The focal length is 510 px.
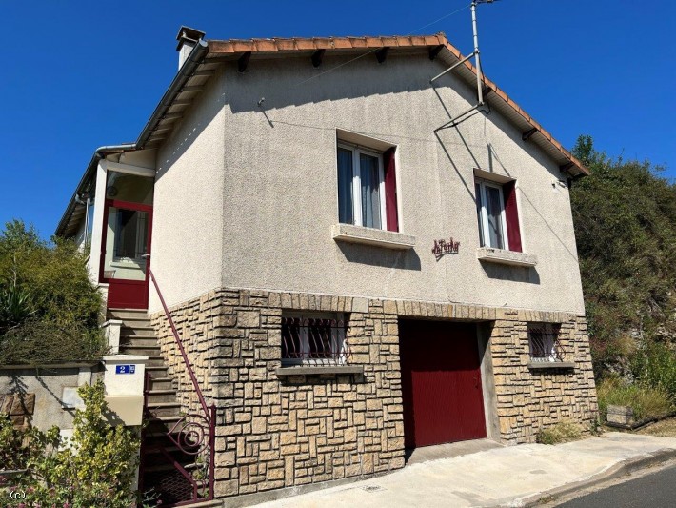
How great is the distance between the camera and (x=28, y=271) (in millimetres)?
7969

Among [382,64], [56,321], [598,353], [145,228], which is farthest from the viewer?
[598,353]

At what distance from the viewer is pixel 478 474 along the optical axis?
709 cm

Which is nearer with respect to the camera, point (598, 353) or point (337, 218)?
point (337, 218)

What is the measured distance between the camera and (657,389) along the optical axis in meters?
11.4

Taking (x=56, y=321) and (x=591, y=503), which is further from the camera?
(x=56, y=321)

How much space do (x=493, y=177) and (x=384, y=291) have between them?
13.3ft

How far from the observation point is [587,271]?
1588 centimetres

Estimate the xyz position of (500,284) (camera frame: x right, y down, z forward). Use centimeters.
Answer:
(299, 56, 943)

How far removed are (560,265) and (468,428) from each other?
13.7 ft

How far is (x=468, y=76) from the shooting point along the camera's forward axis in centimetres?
1009

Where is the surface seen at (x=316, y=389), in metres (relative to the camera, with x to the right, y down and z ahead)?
(-0.28, 1.75, 6.62)

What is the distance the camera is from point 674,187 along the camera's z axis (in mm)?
20344

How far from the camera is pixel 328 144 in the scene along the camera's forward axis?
770 cm

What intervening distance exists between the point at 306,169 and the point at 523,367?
537cm

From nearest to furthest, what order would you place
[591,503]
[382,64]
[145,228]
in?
1. [591,503]
2. [382,64]
3. [145,228]

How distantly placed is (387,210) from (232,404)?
4.04m

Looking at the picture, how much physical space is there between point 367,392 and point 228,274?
2.56m

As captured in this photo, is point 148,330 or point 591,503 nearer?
point 591,503

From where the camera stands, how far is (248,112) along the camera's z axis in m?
7.02

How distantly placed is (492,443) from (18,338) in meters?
7.37

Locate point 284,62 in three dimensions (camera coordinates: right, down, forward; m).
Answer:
(-0.79, -2.82, 7.54)

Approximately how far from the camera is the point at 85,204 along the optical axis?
11.9 meters
